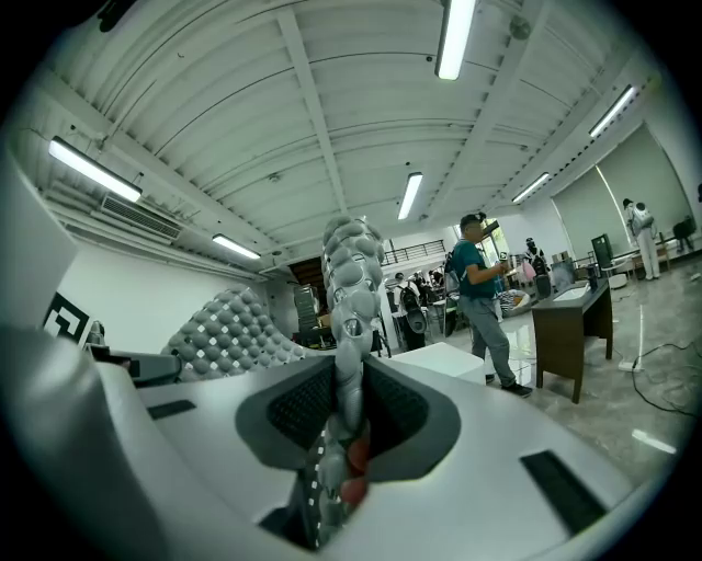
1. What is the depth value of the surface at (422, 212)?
3.49 meters
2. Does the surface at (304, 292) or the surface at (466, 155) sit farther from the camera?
the surface at (304, 292)
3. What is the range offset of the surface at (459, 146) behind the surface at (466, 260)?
0.45 meters
